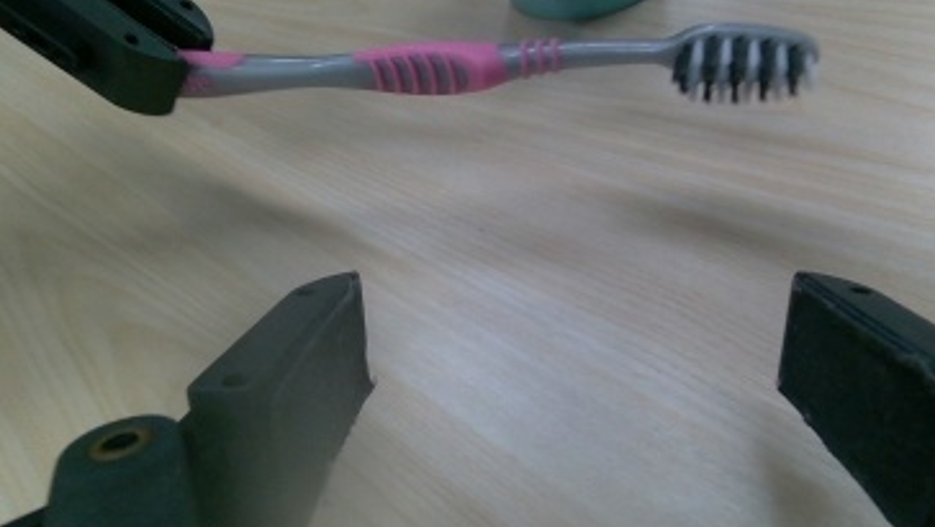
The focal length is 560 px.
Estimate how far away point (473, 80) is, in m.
0.13
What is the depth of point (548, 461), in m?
0.12
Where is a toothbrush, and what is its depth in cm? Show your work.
Location: (730, 60)
Endpoints: (188, 62), (815, 62)
Span in pixels = 815 − 188 = 627 px
Actual span ≈ 15.9 cm
Depth = focal length × actual span ÷ span in pixels = 560 × 15.9 ÷ 627 = 14.2 cm
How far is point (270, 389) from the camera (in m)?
0.06
